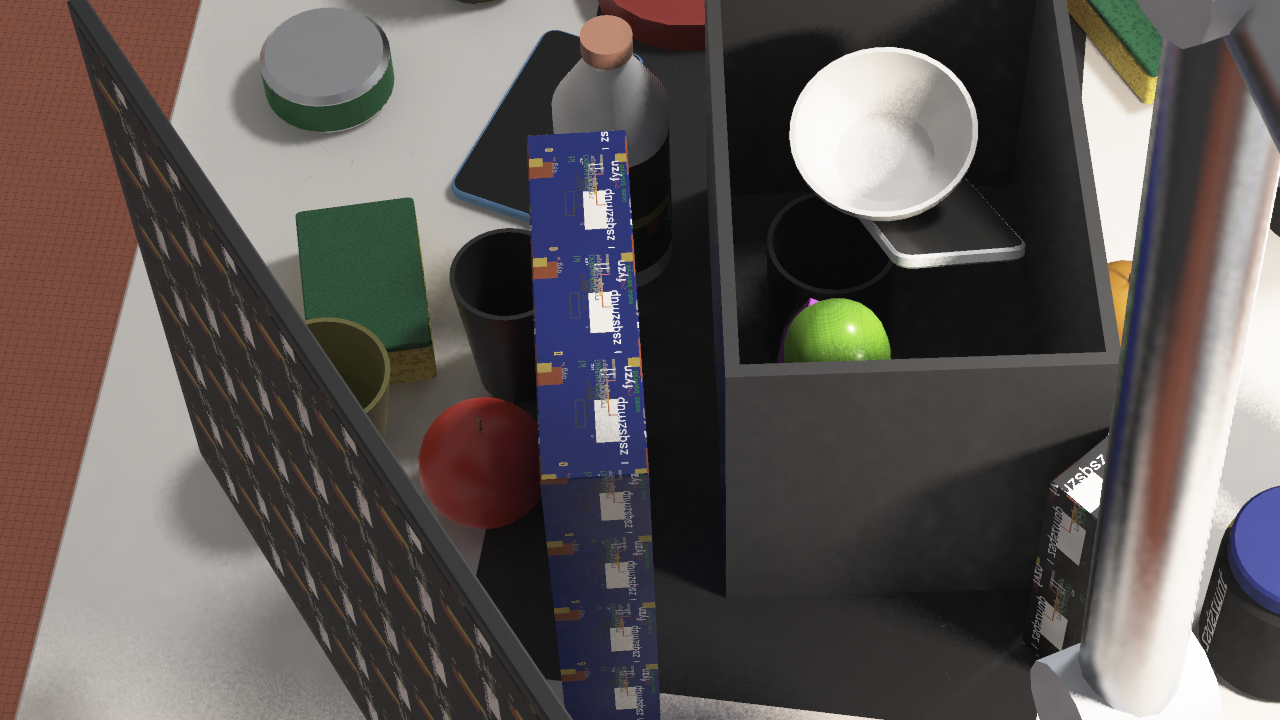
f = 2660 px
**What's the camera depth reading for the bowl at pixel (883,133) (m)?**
1.53 m

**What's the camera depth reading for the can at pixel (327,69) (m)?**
1.72 m

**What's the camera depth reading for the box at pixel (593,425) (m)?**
1.26 m

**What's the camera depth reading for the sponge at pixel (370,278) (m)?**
1.61 m

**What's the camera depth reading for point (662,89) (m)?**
1.56 m

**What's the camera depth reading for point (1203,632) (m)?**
1.48 m

